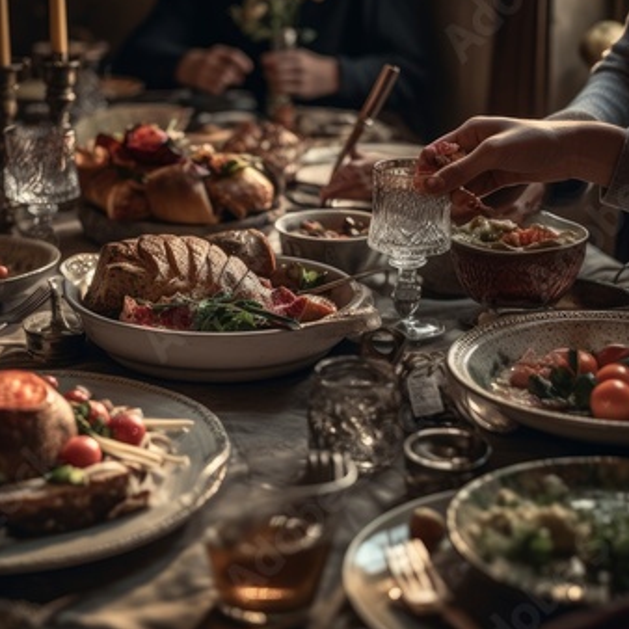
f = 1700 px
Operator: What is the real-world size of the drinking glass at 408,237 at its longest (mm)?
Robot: 161
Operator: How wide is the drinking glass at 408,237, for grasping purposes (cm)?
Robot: 7.2
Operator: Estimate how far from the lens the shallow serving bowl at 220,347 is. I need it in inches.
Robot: 53.9
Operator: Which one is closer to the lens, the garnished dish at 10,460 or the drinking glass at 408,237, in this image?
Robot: garnished dish
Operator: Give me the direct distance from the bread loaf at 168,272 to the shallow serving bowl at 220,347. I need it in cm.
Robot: 13.3
